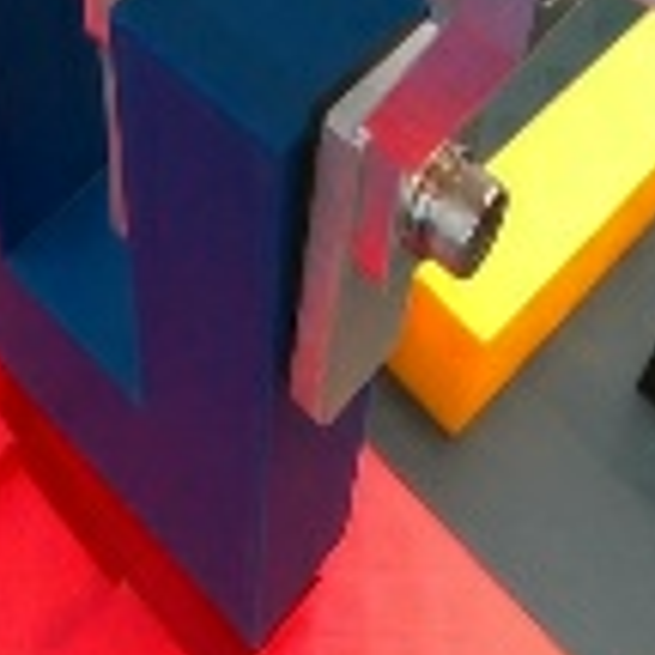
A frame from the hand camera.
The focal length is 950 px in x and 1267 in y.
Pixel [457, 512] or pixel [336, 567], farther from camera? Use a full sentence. Of pixel [457, 512] and pixel [336, 567], the one with the larger depth is pixel [457, 512].
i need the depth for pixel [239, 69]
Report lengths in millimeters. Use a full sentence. Seen from the camera, pixel [239, 69] lies at a depth of 120 mm.
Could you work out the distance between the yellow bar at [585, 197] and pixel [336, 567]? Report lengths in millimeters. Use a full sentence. The distance of the yellow bar at [585, 197] from pixel [336, 567] is about 148 mm.
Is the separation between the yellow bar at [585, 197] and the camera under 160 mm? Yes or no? No.
